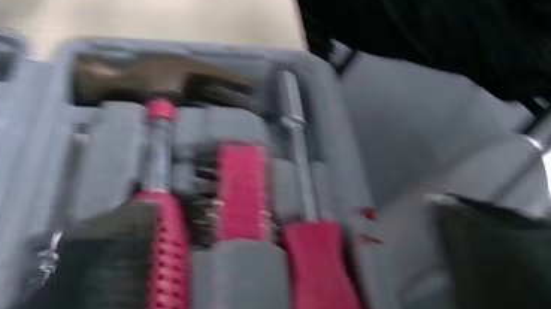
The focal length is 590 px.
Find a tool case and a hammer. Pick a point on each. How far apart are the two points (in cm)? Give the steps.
Tool case: at (50, 161), depth ≈ 19.9 cm
Hammer: at (182, 79), depth ≈ 23.7 cm
Gap in the image plane ≈ 5.3 cm
Depth gap = 23.7 − 19.9 = 3.8 cm
Total distance = √(gap in the image plane² + depth gap²) = √(5.3² + 3.8²) = 6.5 cm
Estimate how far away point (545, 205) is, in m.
0.34
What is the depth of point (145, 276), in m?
0.09
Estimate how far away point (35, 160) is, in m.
0.20
